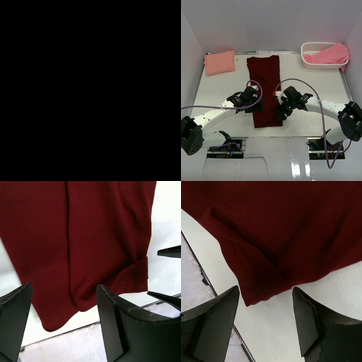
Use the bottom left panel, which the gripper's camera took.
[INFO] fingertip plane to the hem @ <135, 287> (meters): 0.05
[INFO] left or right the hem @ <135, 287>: right
